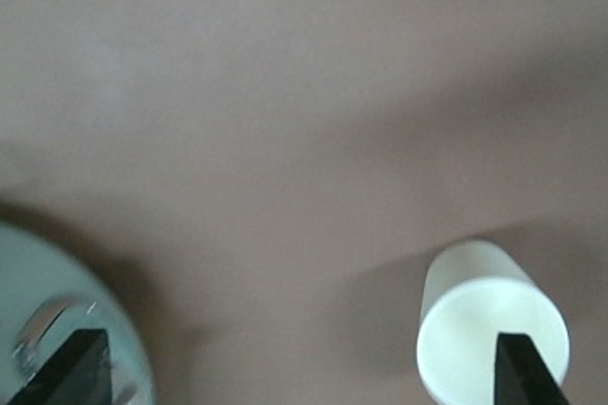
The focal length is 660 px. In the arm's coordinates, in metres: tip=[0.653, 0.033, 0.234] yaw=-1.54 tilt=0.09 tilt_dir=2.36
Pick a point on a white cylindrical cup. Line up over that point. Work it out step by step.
White cylindrical cup: pixel (482, 297)
Going straight down, the gripper lands at: (351, 164)
Gap right in the image ≈ 0.069 m
Gap up in the image ≈ -0.051 m
Image right, in the arm's axes = (cos(yaw), sin(yaw)) = (cos(-1.54), sin(-1.54)) = (0.031, -1.000)
Image up, in the arm's axes = (-sin(yaw), cos(yaw)) = (1.000, 0.031)
Move = gap right × image right + gap up × image up = 0.069 × (0.031, -1.000) + (-0.051) × (1.000, 0.031) = (-0.049, -0.071) m
New position = tip + move = (0.653, 0.033) + (-0.049, -0.071) = (0.604, -0.038) m
Distance to move = √((-0.049)² + (-0.071)²) = 0.086 m
Already lined up (within 0.02 m)? 0.086 ≥ 0.02, so no
